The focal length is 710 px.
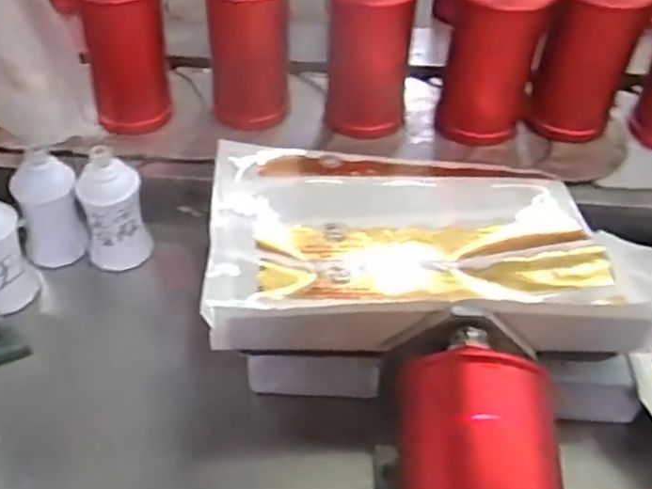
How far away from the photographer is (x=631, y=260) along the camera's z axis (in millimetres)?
652

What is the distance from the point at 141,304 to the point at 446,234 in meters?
0.30

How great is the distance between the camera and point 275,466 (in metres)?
0.54

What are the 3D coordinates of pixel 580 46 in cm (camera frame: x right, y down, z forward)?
(25.7, -20.2, 74.1)

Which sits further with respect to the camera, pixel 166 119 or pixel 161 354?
pixel 166 119

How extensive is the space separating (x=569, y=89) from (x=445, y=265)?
312 mm

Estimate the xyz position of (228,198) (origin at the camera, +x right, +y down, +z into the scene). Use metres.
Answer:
(-0.087, -0.040, 0.621)

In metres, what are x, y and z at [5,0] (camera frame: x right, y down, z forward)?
(-0.228, -0.173, 0.476)

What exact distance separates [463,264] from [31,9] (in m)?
0.39

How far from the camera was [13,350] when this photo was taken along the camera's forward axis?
59.2cm

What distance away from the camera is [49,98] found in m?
0.52

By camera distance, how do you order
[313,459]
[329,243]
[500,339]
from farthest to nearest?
[329,243], [313,459], [500,339]

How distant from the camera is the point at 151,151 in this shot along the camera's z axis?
28.98 inches

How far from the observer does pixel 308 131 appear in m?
0.79

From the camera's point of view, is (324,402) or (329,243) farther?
(329,243)

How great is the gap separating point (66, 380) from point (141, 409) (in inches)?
3.14

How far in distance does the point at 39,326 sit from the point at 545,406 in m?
0.46

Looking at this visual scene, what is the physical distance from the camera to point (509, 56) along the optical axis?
0.70 meters

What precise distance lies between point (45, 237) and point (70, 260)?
0.109 feet

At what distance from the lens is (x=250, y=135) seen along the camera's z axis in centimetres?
80.0

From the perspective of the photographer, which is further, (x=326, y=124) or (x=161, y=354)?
(x=326, y=124)

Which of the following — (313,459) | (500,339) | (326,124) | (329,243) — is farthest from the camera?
(326,124)

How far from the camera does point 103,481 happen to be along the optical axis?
0.68 m
